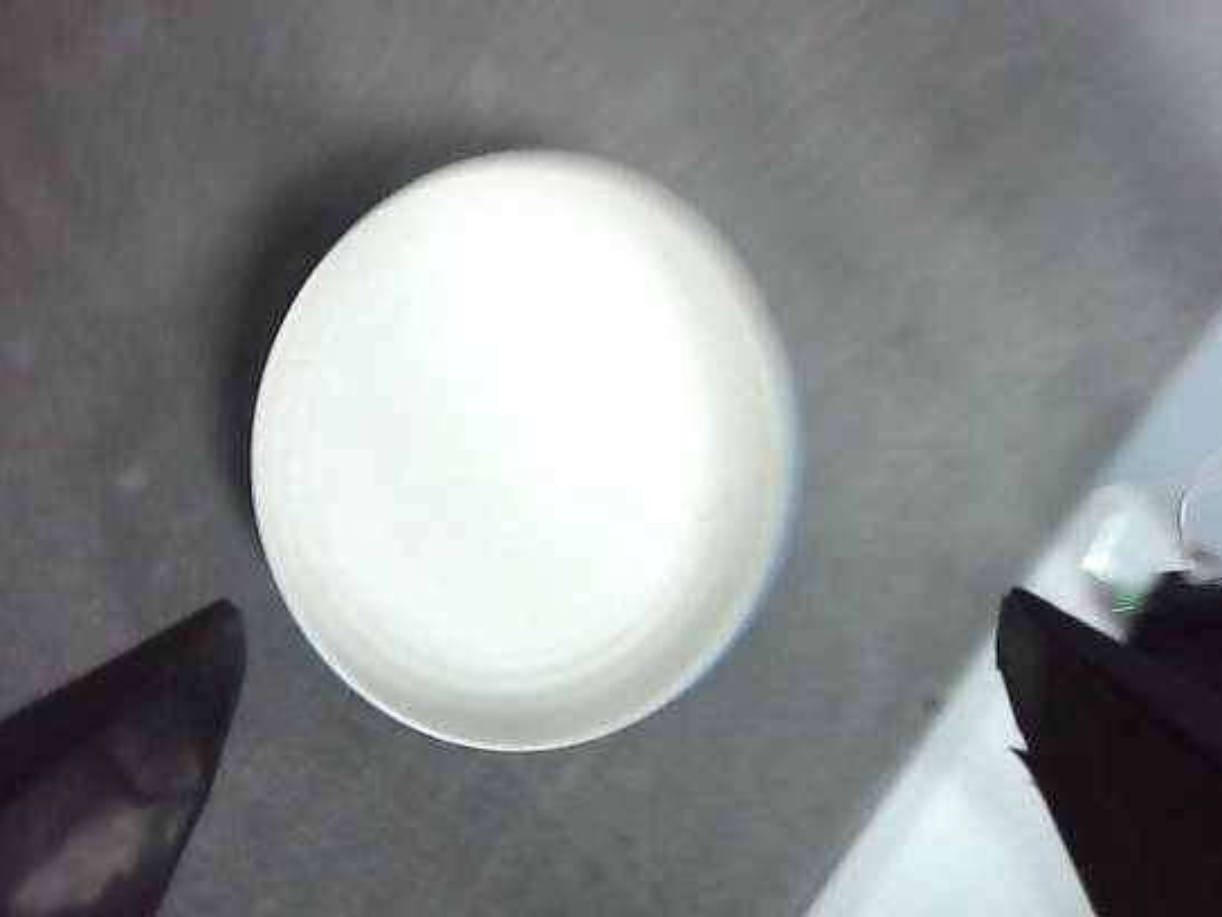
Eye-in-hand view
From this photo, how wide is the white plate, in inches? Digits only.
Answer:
8.1
